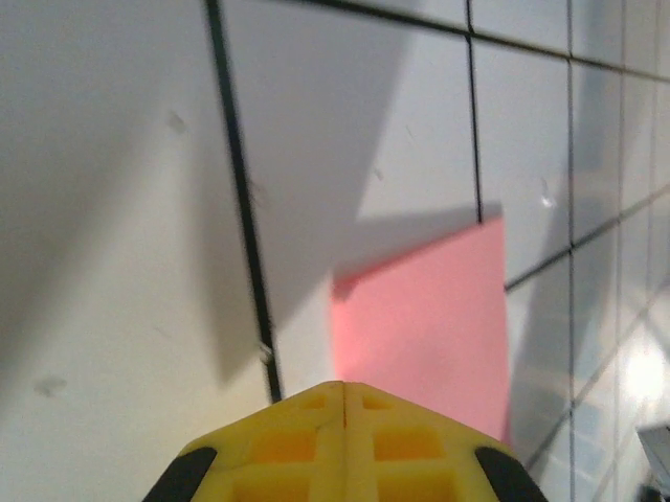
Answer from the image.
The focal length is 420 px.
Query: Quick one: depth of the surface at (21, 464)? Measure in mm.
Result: ~66 mm
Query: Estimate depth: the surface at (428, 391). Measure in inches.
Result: ~6 in
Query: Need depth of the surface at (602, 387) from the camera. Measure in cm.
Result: ~30 cm
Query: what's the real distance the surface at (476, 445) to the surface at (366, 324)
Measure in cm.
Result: ~6 cm
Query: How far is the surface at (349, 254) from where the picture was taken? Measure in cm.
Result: ~11 cm
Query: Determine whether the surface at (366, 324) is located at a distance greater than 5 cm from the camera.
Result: Yes
